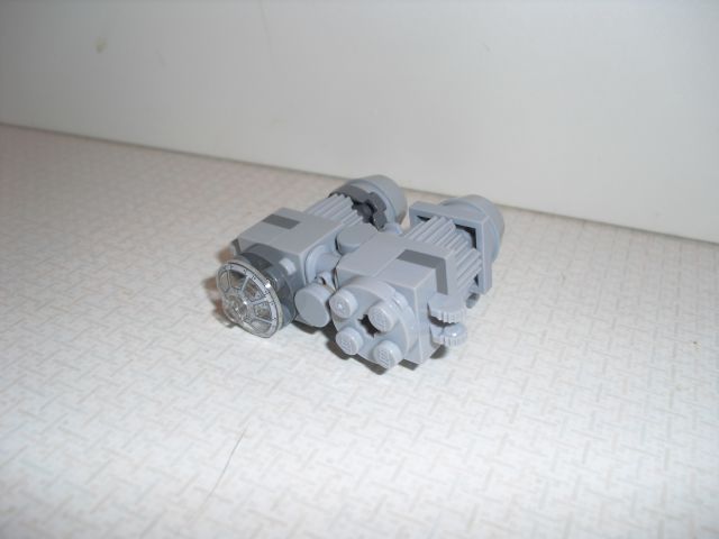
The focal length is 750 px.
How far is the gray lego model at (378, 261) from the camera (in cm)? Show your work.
Edge pixels: (215, 276), (492, 276)
Physical size ≈ 5.6 cm
Size in the image = 492 - 215 = 277 px
Depth = focal length * physical size / size in the image = 750 * 5.6 / 277 = 15.2 cm
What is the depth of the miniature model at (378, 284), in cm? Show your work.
Edge pixels: (216, 273), (492, 271)
Physical size ≈ 5.5 cm
Size in the image = sqrt((492 - 216)^2 + (273 - 271)^2) = 276 px
Depth = focal length * physical size / size in the image = 750 * 5.5 / 276 = 14.9 cm
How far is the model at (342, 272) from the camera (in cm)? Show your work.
Edge pixels: (217, 272), (491, 272)
Physical size ≈ 5.5 cm
Size in the image = 491 - 217 = 274 px
Depth = focal length * physical size / size in the image = 750 * 5.5 / 274 = 15.1 cm
